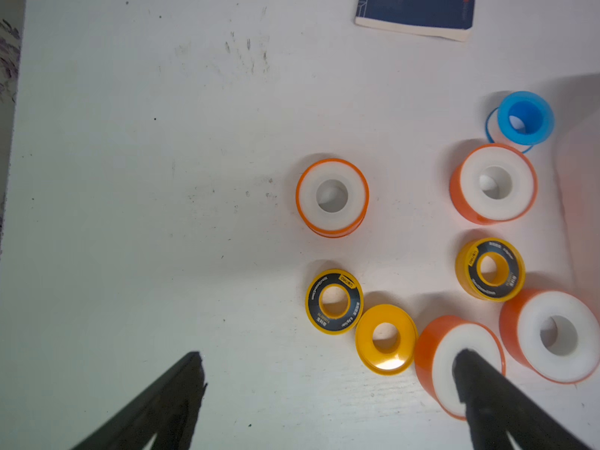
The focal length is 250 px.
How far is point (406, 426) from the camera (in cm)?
22.8
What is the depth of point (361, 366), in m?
0.237
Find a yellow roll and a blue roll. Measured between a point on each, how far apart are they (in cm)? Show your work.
Yellow roll: pixel (365, 338), depth ≈ 22.5 cm
Blue roll: pixel (527, 113), depth ≈ 25.9 cm
Gap in the image plane ≈ 26.5 cm
Depth gap = 25.9 − 22.5 = 3.4 cm
Straight-line distance = √(gap in the image plane² + depth gap²) = √(26.5² + 3.4²) = 26.7 cm
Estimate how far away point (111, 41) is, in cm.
30.2
